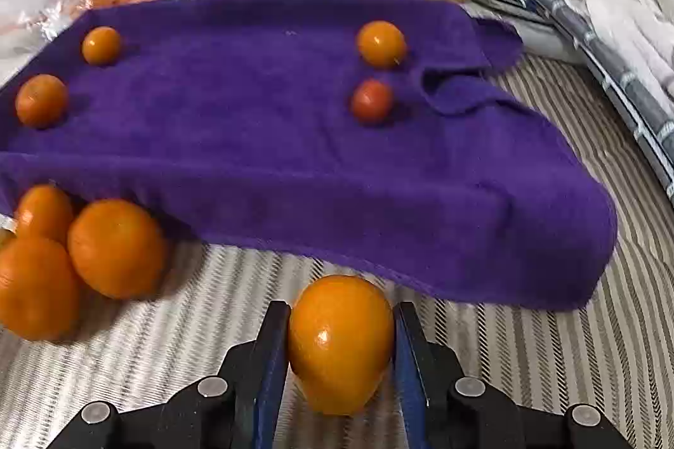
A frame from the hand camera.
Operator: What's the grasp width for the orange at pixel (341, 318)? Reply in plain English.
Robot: A grasp on the orange at pixel (341, 318) requires a jaw opening of about 2.9 centimeters.
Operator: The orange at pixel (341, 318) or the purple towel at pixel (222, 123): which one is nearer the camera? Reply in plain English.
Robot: Out of the orange at pixel (341, 318) and the purple towel at pixel (222, 123), closest to the camera is the orange.
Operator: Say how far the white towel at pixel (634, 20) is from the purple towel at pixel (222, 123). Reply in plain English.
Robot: The segment joining the white towel at pixel (634, 20) and the purple towel at pixel (222, 123) has a length of 27.7 centimeters.
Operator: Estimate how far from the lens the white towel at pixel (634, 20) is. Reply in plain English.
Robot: The white towel at pixel (634, 20) lies at roughly 18.4 centimeters from the camera.
